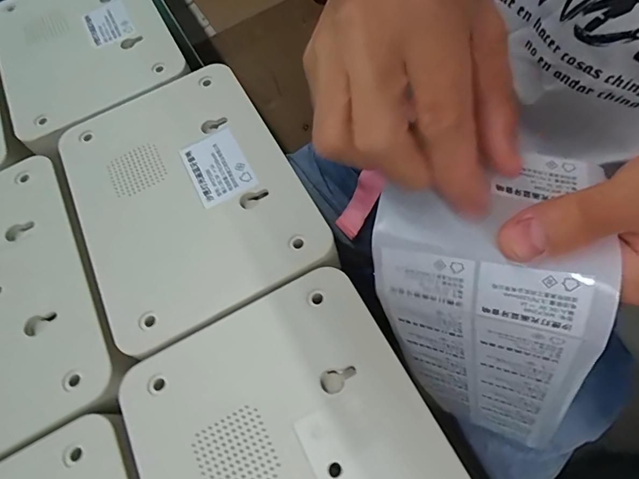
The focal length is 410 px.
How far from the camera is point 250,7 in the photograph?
1032 mm

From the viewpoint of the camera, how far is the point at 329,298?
17.1 cm

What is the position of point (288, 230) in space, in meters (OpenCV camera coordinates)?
(-0.014, -0.004, 0.187)

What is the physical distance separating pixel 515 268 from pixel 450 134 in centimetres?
6.2

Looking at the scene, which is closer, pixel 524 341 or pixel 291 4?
pixel 524 341

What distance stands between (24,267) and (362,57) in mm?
179

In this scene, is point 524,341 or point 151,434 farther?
point 524,341

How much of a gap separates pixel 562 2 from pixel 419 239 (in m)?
0.160

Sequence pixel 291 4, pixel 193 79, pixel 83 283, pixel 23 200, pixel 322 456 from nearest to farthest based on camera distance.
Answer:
pixel 322 456
pixel 83 283
pixel 23 200
pixel 193 79
pixel 291 4

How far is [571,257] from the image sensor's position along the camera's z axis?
0.159m

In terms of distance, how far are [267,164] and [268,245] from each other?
0.044 m

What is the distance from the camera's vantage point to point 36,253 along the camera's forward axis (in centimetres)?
19.5

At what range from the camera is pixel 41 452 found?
0.156 meters

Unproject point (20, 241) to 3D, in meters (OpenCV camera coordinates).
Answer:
(-0.145, 0.001, 0.199)

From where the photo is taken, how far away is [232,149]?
20.9 cm

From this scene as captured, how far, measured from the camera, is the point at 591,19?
213 mm

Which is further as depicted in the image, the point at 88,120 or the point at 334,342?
the point at 88,120

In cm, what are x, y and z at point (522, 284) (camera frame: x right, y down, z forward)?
(8.3, 1.9, 16.7)

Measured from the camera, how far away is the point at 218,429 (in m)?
0.153

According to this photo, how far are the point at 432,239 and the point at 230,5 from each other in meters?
1.039

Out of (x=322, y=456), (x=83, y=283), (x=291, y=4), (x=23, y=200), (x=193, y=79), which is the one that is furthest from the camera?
(x=291, y=4)

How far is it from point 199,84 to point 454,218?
0.159m

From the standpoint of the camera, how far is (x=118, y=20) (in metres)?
0.262
